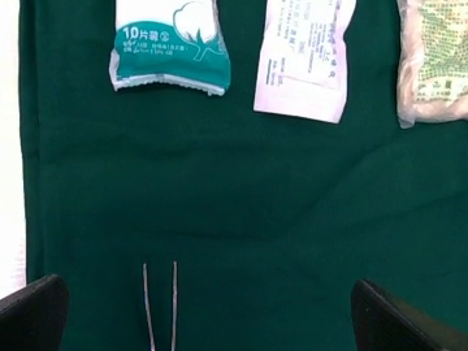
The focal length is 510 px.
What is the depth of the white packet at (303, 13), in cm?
29.4
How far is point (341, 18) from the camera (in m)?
0.28
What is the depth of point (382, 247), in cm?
30.7
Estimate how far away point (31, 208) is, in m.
0.25
